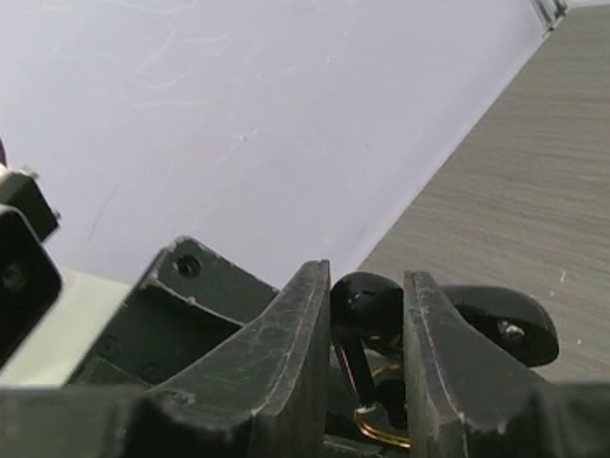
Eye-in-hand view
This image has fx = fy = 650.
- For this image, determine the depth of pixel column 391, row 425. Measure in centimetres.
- That's 16.6 centimetres.
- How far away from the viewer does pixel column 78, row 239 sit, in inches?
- That's 25.0 inches.
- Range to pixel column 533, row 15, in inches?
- Roughly 32.7 inches from the viewpoint.
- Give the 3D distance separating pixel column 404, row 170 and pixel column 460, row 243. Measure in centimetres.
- About 19.5 centimetres apart.
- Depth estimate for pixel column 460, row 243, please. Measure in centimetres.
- Pixel column 460, row 243 sits about 61.3 centimetres away.
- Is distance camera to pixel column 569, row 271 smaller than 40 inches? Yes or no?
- yes
